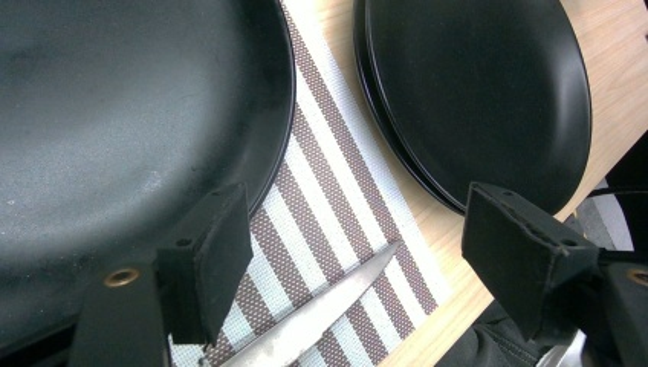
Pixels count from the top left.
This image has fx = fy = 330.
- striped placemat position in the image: (336, 190)
